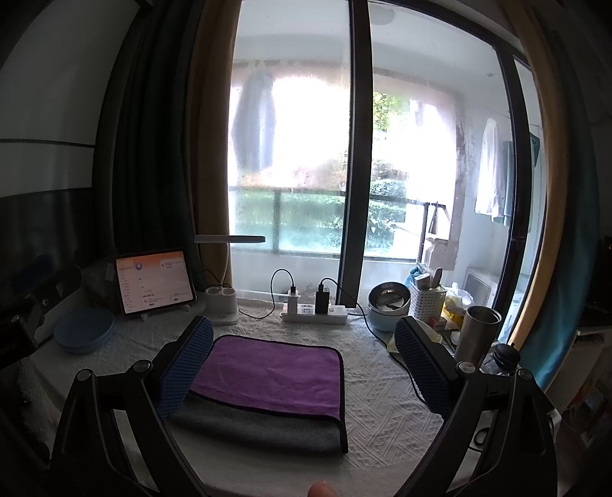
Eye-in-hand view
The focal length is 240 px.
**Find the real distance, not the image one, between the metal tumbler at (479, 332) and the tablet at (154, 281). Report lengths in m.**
0.834 m

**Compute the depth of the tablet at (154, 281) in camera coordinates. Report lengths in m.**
0.595 m

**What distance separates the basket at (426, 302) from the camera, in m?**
0.603 m

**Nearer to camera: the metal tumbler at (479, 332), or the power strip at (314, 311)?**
the metal tumbler

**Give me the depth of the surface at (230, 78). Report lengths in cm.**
54.1 cm

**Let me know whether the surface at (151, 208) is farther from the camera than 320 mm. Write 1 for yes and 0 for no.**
1

